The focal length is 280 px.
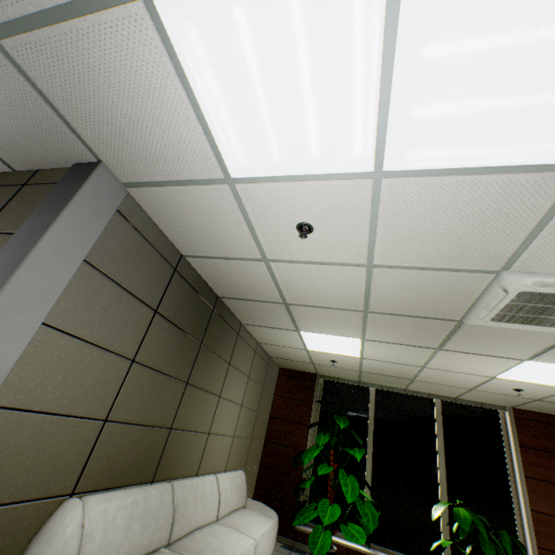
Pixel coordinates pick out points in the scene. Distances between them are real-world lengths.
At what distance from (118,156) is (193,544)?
3.81m

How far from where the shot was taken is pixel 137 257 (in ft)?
8.23

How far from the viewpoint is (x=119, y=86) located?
155 cm

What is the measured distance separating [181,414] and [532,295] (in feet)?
12.2

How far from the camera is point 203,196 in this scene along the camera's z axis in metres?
2.19

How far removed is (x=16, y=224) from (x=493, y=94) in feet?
9.60

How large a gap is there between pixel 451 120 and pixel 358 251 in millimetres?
1176

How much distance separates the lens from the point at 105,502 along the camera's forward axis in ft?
7.22

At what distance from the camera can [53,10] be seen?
1.31 meters

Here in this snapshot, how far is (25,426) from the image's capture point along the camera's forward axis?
5.74 ft

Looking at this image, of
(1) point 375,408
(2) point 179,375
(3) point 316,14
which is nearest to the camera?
(3) point 316,14

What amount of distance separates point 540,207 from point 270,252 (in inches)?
76.0

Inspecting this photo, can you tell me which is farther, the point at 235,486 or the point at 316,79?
the point at 235,486

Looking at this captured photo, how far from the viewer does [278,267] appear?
2.88m

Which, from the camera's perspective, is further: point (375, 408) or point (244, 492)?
point (375, 408)

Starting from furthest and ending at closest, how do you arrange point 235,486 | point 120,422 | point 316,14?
1. point 235,486
2. point 120,422
3. point 316,14

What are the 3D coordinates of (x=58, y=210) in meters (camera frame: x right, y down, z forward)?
(-1.48, -0.45, 1.87)

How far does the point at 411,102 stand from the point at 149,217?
7.44 ft

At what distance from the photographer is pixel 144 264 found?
2.59m

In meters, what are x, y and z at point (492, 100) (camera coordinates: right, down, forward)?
(0.96, -0.79, 1.24)

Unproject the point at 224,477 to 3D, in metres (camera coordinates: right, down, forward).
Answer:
(-0.82, 3.06, 4.24)

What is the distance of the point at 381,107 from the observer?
137cm

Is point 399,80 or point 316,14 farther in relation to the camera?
point 399,80
